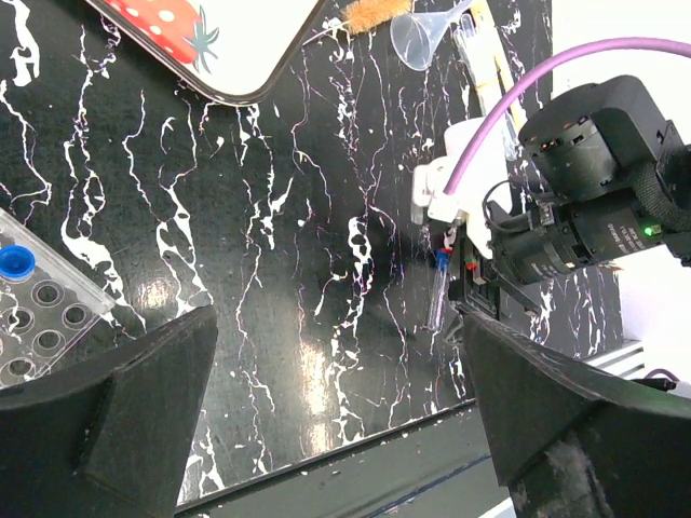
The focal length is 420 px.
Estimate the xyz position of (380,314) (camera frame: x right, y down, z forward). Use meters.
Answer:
(0.032, 0.049, 0.401)

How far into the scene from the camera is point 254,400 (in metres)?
0.321

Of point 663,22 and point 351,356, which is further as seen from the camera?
point 663,22

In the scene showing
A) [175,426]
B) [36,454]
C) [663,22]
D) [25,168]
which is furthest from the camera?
[663,22]

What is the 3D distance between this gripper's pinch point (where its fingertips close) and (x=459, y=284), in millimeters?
191

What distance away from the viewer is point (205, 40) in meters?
0.314

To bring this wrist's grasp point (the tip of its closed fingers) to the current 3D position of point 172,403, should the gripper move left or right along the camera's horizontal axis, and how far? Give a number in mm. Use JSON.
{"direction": "left", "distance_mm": 44}

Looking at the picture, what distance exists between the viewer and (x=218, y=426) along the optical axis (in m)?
0.303

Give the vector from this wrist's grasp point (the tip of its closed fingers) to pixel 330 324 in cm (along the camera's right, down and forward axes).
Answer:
(-1.2, 3.4, 21.9)

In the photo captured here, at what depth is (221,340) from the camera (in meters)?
0.309

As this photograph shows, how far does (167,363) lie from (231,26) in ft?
1.010

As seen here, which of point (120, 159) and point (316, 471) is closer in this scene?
point (120, 159)

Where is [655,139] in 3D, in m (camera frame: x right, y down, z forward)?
(0.181, -0.072, 0.244)

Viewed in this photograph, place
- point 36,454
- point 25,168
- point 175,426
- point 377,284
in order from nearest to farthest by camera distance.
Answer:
point 36,454 → point 175,426 → point 25,168 → point 377,284

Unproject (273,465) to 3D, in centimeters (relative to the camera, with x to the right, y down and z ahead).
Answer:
(-5.7, 15.8, 32.7)

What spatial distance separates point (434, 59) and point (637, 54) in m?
0.491

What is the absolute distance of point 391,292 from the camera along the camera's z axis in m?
0.412

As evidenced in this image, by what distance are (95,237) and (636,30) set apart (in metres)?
0.899

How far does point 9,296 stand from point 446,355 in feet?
1.238

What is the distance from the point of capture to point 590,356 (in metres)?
0.644

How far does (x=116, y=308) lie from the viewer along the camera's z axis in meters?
0.271

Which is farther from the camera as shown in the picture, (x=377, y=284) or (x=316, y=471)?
(x=377, y=284)

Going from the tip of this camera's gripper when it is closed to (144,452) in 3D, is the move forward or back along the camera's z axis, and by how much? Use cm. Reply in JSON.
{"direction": "back", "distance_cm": 5.5}

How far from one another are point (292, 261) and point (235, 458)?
0.510 feet

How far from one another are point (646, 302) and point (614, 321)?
10.5 centimetres

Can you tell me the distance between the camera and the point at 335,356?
1.207 ft

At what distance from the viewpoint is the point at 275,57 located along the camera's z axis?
1.110 feet
